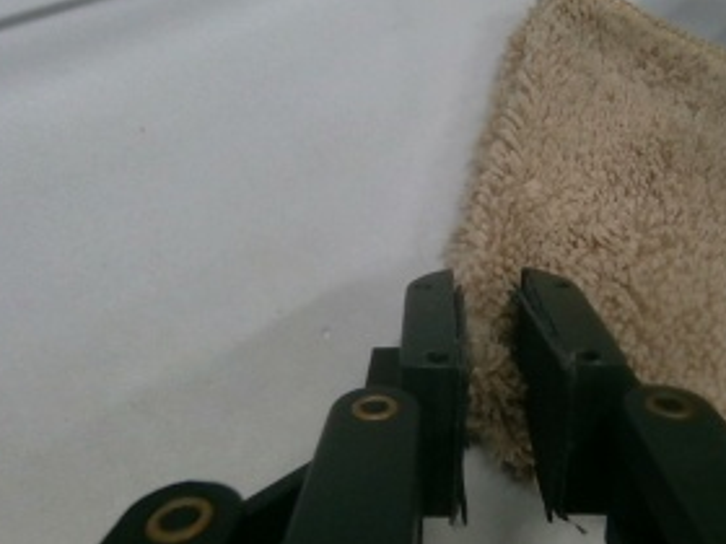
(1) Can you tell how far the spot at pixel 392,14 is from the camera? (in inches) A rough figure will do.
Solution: About 6 in from the camera.
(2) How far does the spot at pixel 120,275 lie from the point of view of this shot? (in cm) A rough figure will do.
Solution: The spot at pixel 120,275 sits about 11 cm away.
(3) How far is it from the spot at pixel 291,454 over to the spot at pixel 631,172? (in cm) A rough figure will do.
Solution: That's roughly 9 cm.
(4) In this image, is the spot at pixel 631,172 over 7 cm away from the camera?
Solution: yes
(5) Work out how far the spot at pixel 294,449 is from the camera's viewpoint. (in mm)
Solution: The depth is 101 mm.
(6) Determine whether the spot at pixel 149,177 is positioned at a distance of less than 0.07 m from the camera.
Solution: no
